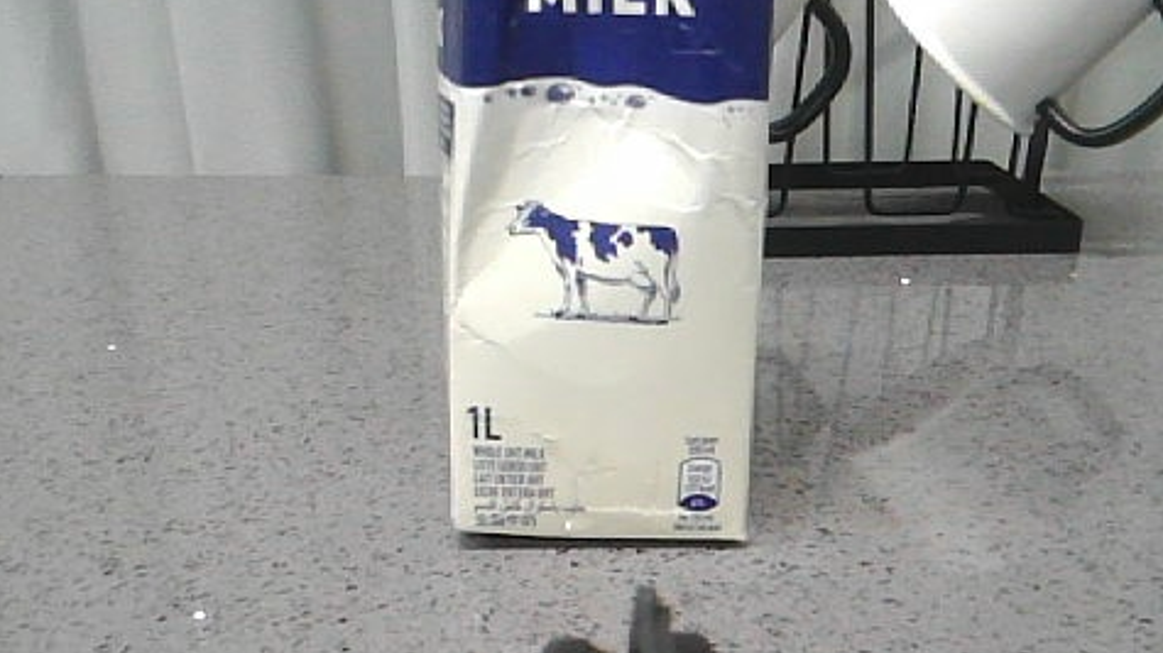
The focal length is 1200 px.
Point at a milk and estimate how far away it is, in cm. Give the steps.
Pixel: (603, 62)
Edges: (444, 225), (760, 225)
Span in the image = 760 - 444 = 316 px
Real span ~ 7.0 cm
Depth = focal length * real span / span in the image = 1200 * 7.0 / 316 = 26.6 cm
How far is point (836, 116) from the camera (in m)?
0.648
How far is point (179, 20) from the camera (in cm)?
65.0
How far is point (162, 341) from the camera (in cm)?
44.1
